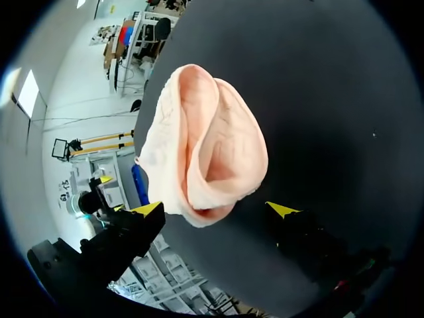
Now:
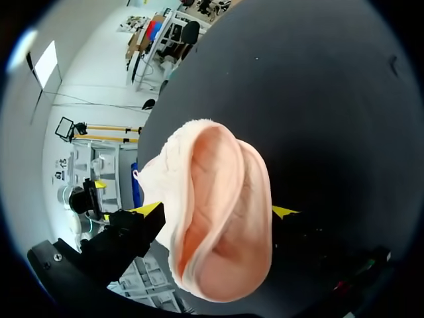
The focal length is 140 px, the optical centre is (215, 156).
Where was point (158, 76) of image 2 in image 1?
[139, 78]
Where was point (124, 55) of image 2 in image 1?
[102, 66]
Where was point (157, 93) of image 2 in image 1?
[141, 94]
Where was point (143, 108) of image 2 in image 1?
[131, 110]
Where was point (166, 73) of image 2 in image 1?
[146, 73]
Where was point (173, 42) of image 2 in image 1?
[148, 43]
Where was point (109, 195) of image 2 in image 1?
[116, 201]
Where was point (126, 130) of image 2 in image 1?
[120, 136]
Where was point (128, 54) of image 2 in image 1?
[105, 64]
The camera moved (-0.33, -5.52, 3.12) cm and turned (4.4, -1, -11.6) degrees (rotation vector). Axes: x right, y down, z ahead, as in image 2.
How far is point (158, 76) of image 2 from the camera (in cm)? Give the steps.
Match in image 1: (139, 78)
Lens distortion: too large to triangulate
Depth ≈ 232.8 cm
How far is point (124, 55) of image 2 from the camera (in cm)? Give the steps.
Match in image 1: (102, 66)
Lens distortion: too large to triangulate
Depth ≈ 198.2 cm
